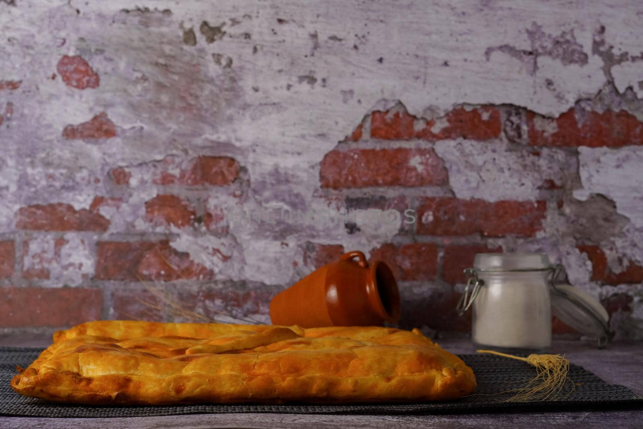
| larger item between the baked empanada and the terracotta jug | the baked empanada |
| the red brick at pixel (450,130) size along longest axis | 180 mm |
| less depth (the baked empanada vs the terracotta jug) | the baked empanada |
